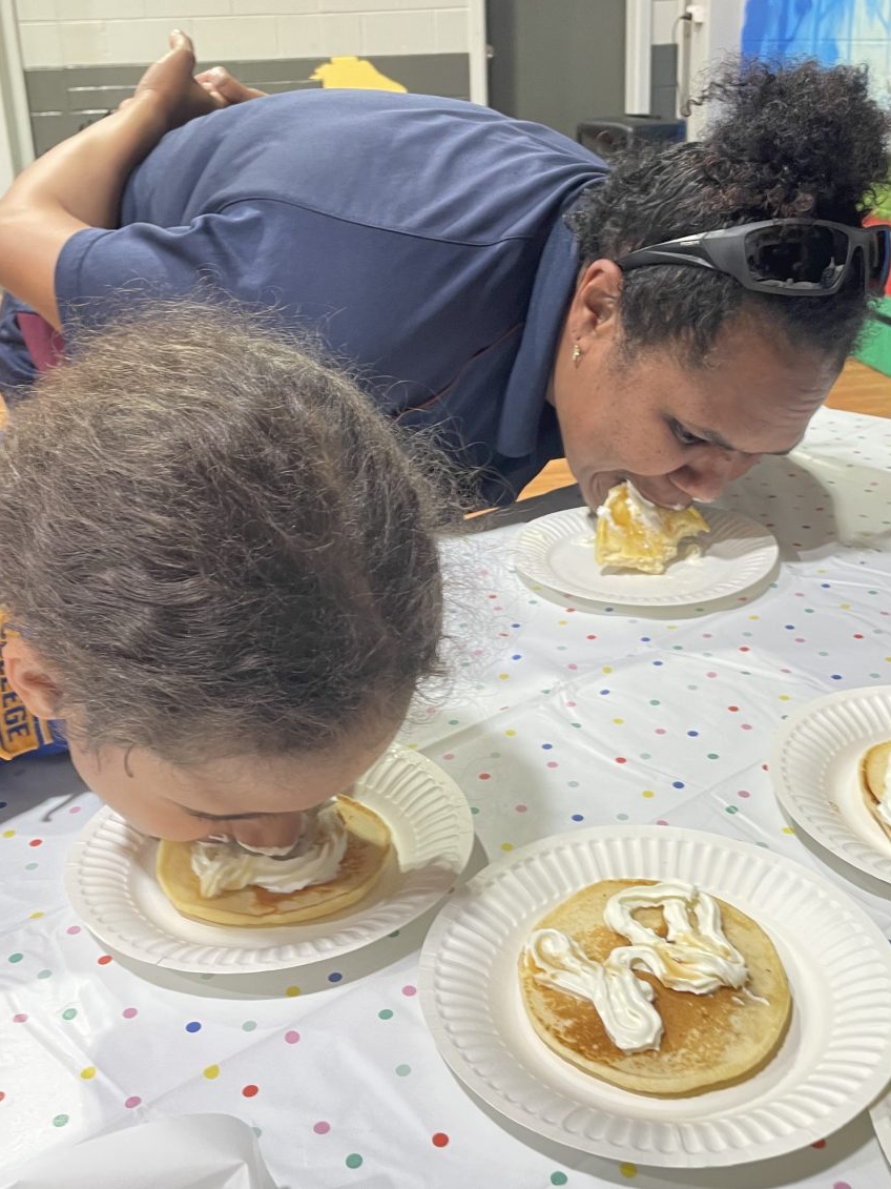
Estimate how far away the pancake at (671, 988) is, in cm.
75.3
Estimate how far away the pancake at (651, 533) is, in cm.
144.0
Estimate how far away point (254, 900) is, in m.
0.85
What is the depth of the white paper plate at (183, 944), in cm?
86.2
